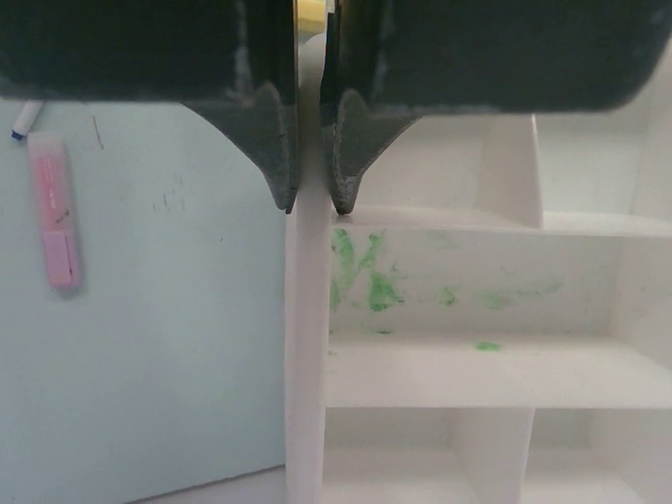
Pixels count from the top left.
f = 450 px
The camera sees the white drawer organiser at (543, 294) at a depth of 207 mm.
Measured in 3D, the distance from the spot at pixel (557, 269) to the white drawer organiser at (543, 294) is 12 mm.
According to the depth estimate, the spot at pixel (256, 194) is 368 mm from the camera.
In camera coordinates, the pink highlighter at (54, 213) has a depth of 324 mm.
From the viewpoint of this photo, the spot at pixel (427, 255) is 193 mm away.
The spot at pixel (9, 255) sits 331 mm from the camera.
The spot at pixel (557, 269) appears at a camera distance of 205 mm.
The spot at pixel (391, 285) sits 193 mm from the camera.
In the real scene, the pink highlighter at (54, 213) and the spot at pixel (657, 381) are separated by 375 mm, point to point.
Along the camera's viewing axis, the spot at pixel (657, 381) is 189 mm out.
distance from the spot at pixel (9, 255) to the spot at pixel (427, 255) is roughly 322 mm
